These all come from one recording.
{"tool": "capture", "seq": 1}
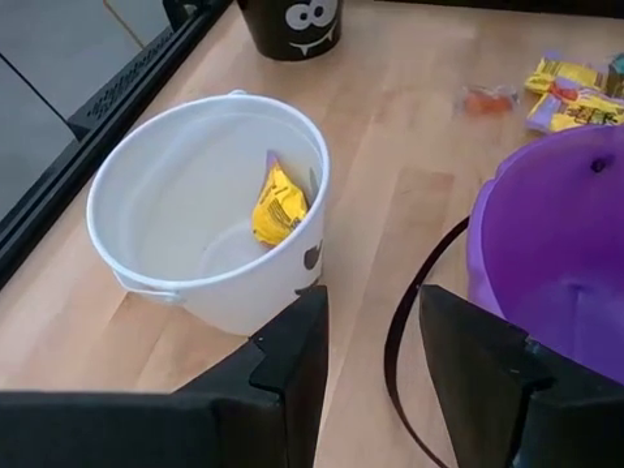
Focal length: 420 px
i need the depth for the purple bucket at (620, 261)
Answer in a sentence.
Relative to the camera, the purple bucket at (620, 261) sits at a depth of 0.271 meters.
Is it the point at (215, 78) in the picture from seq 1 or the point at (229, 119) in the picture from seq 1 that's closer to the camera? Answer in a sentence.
Of the point at (215, 78) in the picture from seq 1 and the point at (229, 119) in the picture from seq 1, the shallower in depth is the point at (229, 119) in the picture from seq 1.
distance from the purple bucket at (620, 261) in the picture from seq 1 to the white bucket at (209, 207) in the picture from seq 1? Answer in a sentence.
The 3D distance between the purple bucket at (620, 261) in the picture from seq 1 and the white bucket at (209, 207) in the picture from seq 1 comes to 0.302 meters.
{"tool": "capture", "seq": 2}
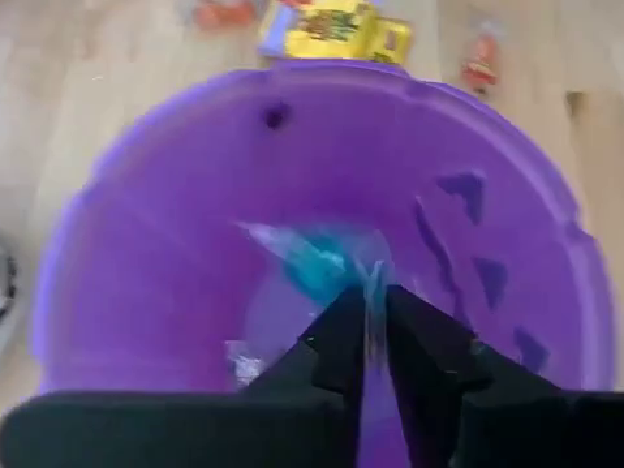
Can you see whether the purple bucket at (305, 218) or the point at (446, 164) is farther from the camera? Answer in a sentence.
Comparing the point at (446, 164) and the purple bucket at (305, 218), the more distant object is the purple bucket at (305, 218).
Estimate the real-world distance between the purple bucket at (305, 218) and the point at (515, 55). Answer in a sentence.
The distance of the purple bucket at (305, 218) from the point at (515, 55) is about 0.226 meters.
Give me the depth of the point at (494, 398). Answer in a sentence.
The point at (494, 398) lies at roughly 0.053 meters from the camera.
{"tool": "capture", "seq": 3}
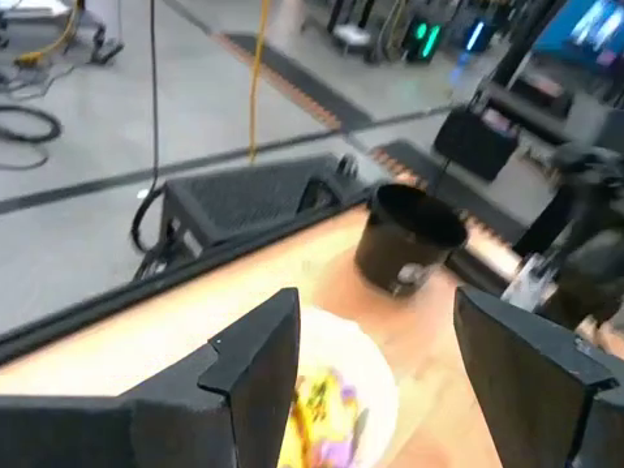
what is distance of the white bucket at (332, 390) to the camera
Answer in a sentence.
The white bucket at (332, 390) appears at a camera distance of 0.377 meters.
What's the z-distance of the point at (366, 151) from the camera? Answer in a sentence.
From the viewpoint of this photo, the point at (366, 151) is 2.868 meters away.
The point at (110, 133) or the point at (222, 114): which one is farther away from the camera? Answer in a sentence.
Comparing the point at (110, 133) with the point at (222, 114), the object at greater depth is the point at (222, 114).
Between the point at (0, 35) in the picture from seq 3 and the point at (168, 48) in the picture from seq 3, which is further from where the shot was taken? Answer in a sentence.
Out of the point at (168, 48) in the picture from seq 3 and the point at (0, 35) in the picture from seq 3, the one further from the camera is the point at (168, 48) in the picture from seq 3.
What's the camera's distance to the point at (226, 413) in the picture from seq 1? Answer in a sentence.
The image puts the point at (226, 413) in the picture from seq 1 at a depth of 0.038 meters.
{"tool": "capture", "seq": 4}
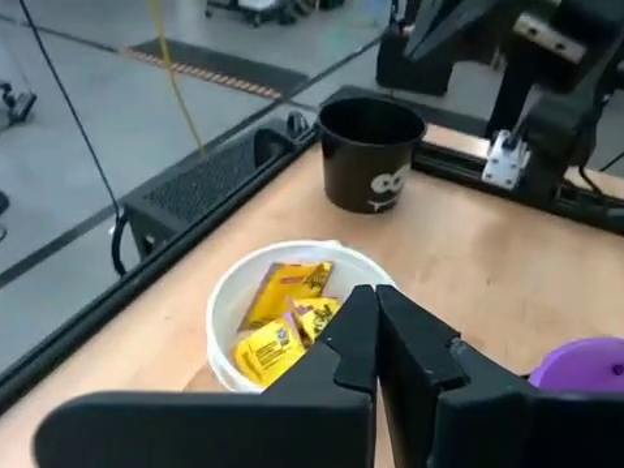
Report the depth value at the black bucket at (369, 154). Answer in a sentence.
In camera coordinates, the black bucket at (369, 154) has a depth of 0.525 meters.
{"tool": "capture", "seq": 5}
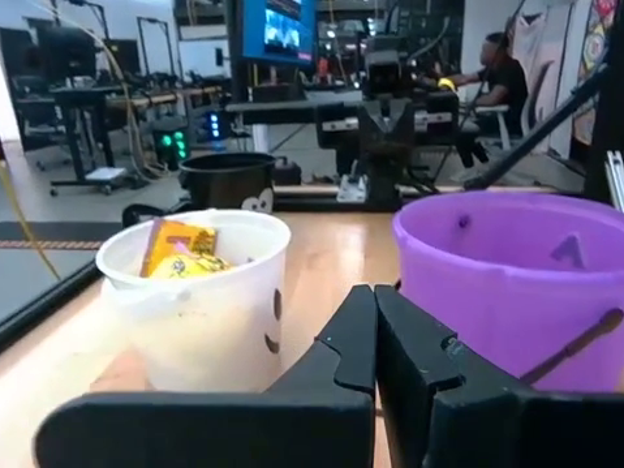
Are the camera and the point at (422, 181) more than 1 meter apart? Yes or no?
no
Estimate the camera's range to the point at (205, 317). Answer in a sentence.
The image puts the point at (205, 317) at a depth of 0.291 meters.
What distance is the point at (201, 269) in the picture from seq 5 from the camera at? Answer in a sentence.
Measured from the camera, the point at (201, 269) in the picture from seq 5 is 0.330 meters away.
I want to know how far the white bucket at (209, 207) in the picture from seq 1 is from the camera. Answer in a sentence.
The range from the camera to the white bucket at (209, 207) in the picture from seq 1 is 0.343 meters.
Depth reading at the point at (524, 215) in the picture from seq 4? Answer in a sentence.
Looking through the camera, the point at (524, 215) in the picture from seq 4 is about 0.610 meters away.
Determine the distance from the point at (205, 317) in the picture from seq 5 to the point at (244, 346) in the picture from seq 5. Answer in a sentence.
The direct distance between the point at (205, 317) in the picture from seq 5 and the point at (244, 346) in the picture from seq 5 works out to 0.047 meters.
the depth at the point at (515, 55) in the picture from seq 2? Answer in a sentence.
Along the camera's viewing axis, the point at (515, 55) in the picture from seq 2 is 0.327 meters out.
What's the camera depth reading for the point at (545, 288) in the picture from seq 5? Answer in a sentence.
The distance between the lens and the point at (545, 288) in the picture from seq 5 is 0.215 meters.
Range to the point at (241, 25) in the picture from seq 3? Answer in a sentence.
The depth of the point at (241, 25) in the picture from seq 3 is 3.967 meters.
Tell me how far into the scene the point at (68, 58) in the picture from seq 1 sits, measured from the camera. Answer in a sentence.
The point at (68, 58) in the picture from seq 1 is at a depth of 2.256 meters.
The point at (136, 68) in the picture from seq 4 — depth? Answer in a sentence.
The camera sees the point at (136, 68) in the picture from seq 4 at a depth of 3.217 meters.
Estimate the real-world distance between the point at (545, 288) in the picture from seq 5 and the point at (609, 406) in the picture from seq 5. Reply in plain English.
Straight-line distance, the point at (545, 288) in the picture from seq 5 to the point at (609, 406) in the picture from seq 5: 0.208 meters.
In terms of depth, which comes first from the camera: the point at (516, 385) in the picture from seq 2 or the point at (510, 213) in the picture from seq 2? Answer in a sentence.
Of the point at (510, 213) in the picture from seq 2 and the point at (516, 385) in the picture from seq 2, the one nearer the lens is the point at (516, 385) in the picture from seq 2.
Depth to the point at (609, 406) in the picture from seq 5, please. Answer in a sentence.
The point at (609, 406) in the picture from seq 5 lies at roughly 0.033 meters from the camera.
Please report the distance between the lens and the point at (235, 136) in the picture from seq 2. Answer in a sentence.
The image puts the point at (235, 136) in the picture from seq 2 at a depth of 0.179 meters.
